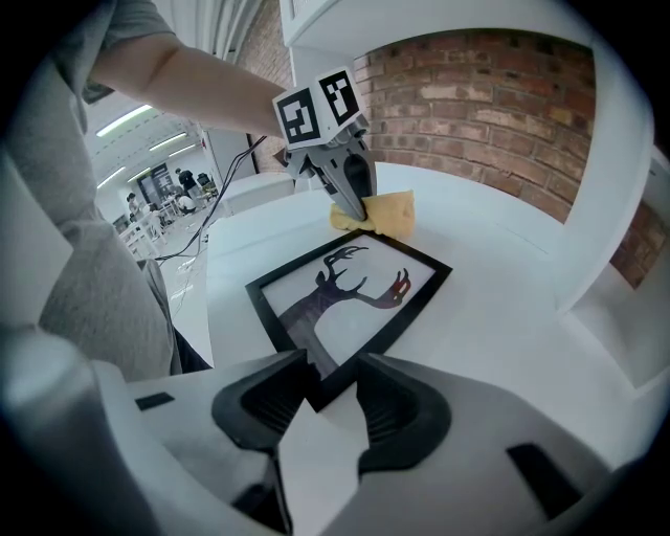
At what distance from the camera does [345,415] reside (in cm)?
8.8

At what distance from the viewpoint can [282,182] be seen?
929mm

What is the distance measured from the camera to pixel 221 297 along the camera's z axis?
0.585ft

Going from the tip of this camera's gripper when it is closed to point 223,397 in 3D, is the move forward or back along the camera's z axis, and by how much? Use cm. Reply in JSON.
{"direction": "back", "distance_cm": 6.3}

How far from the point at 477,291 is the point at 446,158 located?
1.512 ft

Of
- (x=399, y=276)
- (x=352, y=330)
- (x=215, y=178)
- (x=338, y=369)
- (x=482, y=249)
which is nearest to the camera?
(x=338, y=369)

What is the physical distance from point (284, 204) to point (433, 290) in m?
0.43

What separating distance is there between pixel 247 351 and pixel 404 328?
14.4 cm

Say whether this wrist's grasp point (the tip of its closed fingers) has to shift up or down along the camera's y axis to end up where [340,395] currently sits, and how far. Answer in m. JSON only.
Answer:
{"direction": "down", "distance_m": 0.034}

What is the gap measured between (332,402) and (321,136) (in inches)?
8.90

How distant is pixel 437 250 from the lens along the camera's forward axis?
0.691 feet

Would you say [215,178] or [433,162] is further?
[215,178]

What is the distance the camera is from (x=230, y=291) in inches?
7.30

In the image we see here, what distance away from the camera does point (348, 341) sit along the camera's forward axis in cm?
12.7

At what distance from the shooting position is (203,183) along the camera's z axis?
2.92 meters

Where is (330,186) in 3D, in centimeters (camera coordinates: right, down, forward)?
(-0.8, -11.5, 19.5)

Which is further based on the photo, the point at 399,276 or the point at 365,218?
the point at 365,218

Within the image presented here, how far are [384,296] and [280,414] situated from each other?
0.13m

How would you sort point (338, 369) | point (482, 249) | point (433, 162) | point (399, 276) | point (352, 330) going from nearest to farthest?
point (338, 369)
point (352, 330)
point (399, 276)
point (482, 249)
point (433, 162)

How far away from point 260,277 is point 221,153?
2331 millimetres

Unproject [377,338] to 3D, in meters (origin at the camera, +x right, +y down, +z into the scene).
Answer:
(0.034, 0.055, 0.126)

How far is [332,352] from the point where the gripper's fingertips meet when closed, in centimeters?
1.8

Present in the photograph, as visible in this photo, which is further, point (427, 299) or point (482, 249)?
point (482, 249)

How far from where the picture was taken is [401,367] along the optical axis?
74 mm

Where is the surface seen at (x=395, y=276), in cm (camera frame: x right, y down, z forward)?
(6.7, 0.4, 17.6)

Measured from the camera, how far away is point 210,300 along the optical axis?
176 millimetres

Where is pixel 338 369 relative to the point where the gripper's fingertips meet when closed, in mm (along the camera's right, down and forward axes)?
(9, 20, 4)
